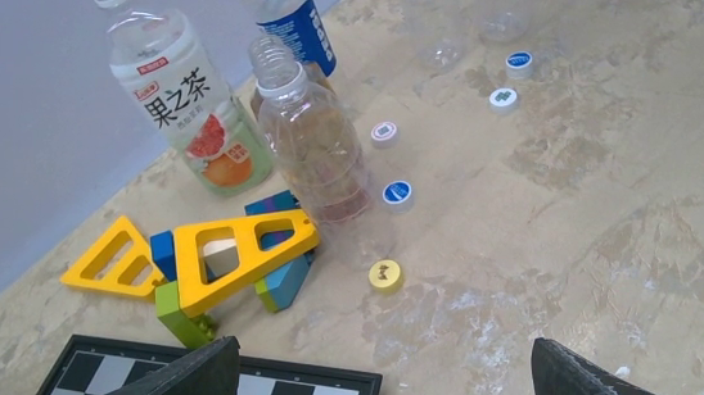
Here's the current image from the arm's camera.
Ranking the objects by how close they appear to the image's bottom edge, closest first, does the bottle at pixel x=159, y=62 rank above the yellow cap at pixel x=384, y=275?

no

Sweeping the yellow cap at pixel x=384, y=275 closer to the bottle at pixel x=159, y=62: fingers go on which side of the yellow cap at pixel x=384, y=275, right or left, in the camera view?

right

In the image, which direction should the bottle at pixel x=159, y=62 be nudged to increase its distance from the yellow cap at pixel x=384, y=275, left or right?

left

